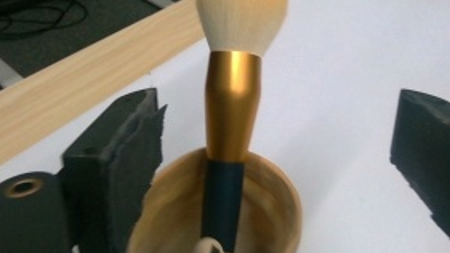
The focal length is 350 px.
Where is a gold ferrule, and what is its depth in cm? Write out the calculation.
Position in the image: (233, 76)
Edges: (233, 52), (233, 162)
Size in the image = 162 − 52 = 110 px
Physical size ≈ 4.5 cm
Distance = focal length × physical size ÷ size in the image = 350 × 4.5 ÷ 110 = 14.3 cm
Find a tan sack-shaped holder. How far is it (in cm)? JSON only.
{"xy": [165, 237], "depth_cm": 15.4}
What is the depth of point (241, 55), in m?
0.135
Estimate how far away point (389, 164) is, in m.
0.258
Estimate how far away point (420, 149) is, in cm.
8.9
